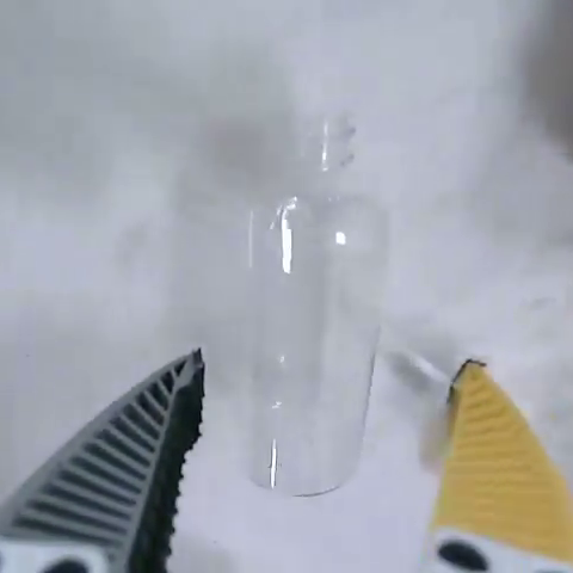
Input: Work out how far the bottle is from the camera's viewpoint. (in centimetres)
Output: 17.2 centimeters.
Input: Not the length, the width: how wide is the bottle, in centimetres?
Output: 4.4 centimeters.
